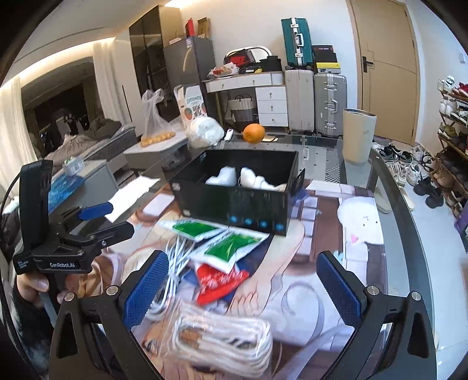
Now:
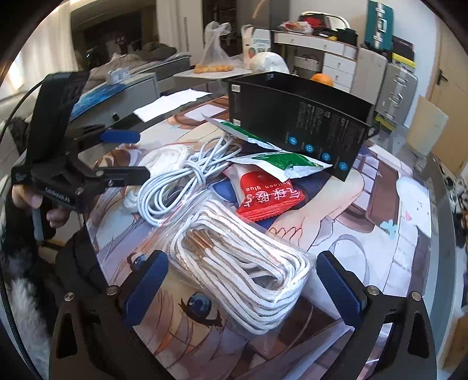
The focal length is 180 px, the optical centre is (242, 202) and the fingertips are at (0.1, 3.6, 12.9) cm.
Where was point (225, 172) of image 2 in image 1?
[188, 264]
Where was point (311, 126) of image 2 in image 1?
[243, 206]
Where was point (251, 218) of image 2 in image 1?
[216, 297]
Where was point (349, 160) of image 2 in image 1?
[283, 221]
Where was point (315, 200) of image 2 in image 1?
[263, 264]
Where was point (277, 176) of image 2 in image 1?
[222, 269]
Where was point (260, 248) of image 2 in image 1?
[232, 327]
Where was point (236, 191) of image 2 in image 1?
[199, 280]
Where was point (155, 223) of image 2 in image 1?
[153, 317]
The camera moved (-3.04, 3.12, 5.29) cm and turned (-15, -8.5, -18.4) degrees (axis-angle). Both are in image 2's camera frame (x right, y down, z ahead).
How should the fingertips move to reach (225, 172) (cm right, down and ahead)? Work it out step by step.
In image 1: (188, 264)
Lens distortion: too large to triangulate
Estimated depth ≈ 17.1 cm
Right of the camera = (x − centre x) × depth / focal length = (225 − 242) × 17.1 / 180 = -1.6 cm
Down from the camera = (y − centre y) × depth / focal length = (172 − 202) × 17.1 / 180 = -2.9 cm
Offset = (right, down, depth) − fingertips = (-1.6, -2.9, 17.1) − (0.1, 3.6, 12.9) = (-1.7, -6.5, 4.2) cm
Between the fingers? no
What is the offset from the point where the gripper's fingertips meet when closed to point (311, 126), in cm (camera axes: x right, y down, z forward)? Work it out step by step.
In image 1: (243, 206)
Lens distortion: too large to triangulate
Estimated depth ≈ 16.5 cm
Right of the camera ≈ 7.2 cm
Down from the camera ≈ -8.0 cm
Offset = (right, down, depth) − fingertips = (7.2, -8.0, 16.5) − (0.1, 3.6, 12.9) = (7.1, -11.6, 3.6) cm
Between the fingers? no
